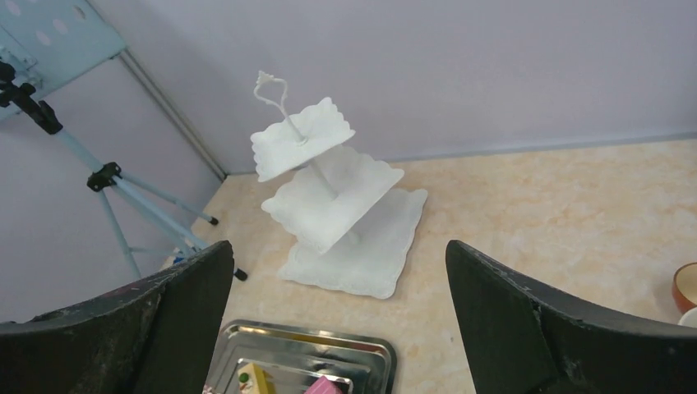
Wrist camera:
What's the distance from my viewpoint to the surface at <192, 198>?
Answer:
Approx. 104.1 centimetres
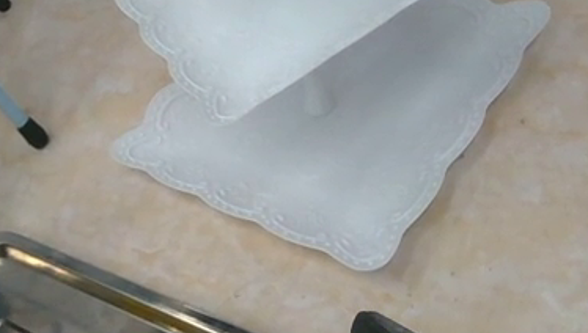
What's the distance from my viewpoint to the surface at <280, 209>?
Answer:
Approx. 48.6 centimetres
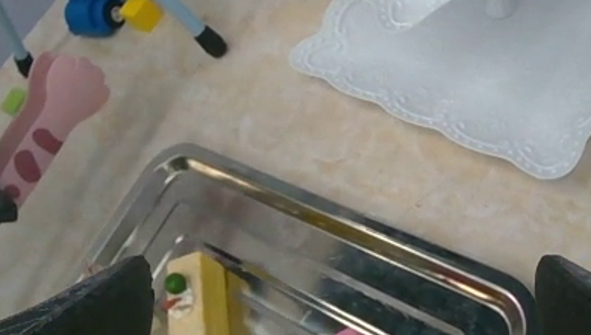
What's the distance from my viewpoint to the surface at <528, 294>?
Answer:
Approx. 36.2 centimetres
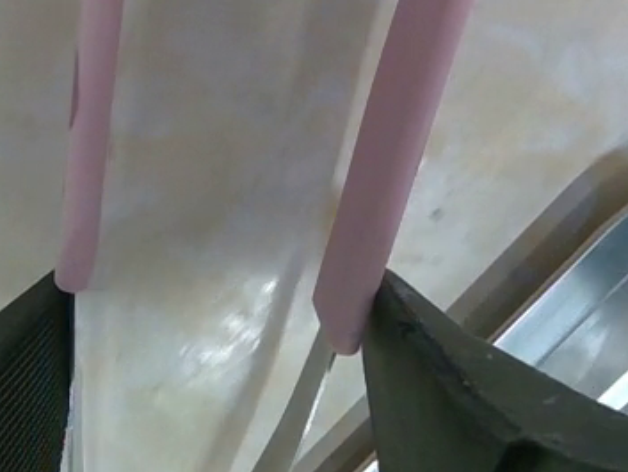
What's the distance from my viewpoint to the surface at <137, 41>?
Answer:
Approx. 13.4 centimetres
